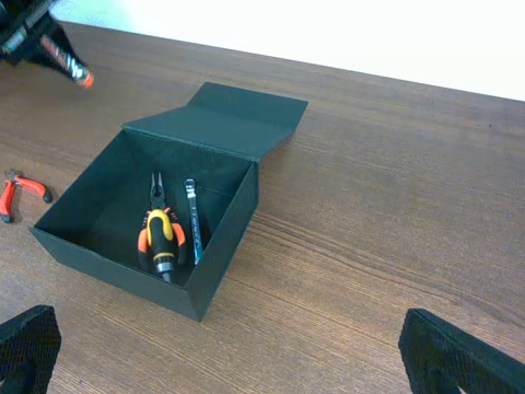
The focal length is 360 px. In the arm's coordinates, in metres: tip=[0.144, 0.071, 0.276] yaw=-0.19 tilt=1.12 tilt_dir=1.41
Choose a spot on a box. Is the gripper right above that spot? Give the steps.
Box: at (203, 141)
Where the gripper would land: below the image
Error right in the image ≈ -0.048 m
Error up in the image ≈ 0.314 m
Image right, in the arm's axes = (cos(yaw), sin(yaw)) = (cos(-0.19), sin(-0.19)) = (0.982, -0.189)
Image up, in the arm's axes = (-sin(yaw), cos(yaw)) = (0.189, 0.982)
Move = error right * image right + error up * image up = -0.048 * (0.982, -0.189) + 0.314 * (0.189, 0.982) = (0.012, 0.317) m
Goal = tip + move = (0.144, 0.071) + (0.012, 0.317) = (0.156, 0.388) m
Length of the move = sqrt(0.012^2 + 0.317^2) = 0.317 m
Lined up (within 0.02 m)? 0.317 >= 0.02, so no
